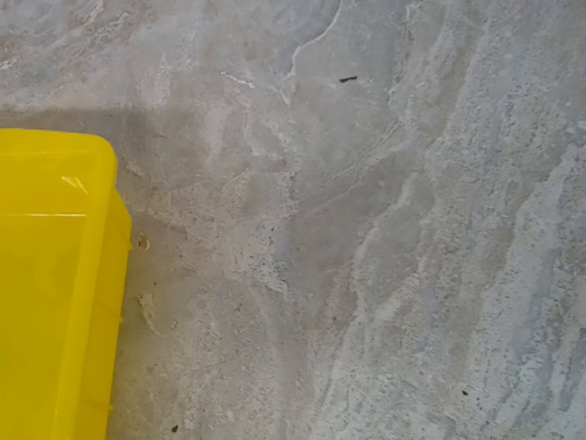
nearer the camera, point (297, 361) or point (417, 80): Point (297, 361).
point (533, 75) range from camera: 34.4 cm.
depth order point (339, 300) vs point (569, 59) - farther: Point (569, 59).
depth reading for point (529, 68): 34.6 cm.
camera depth of point (185, 146): 31.4 cm.
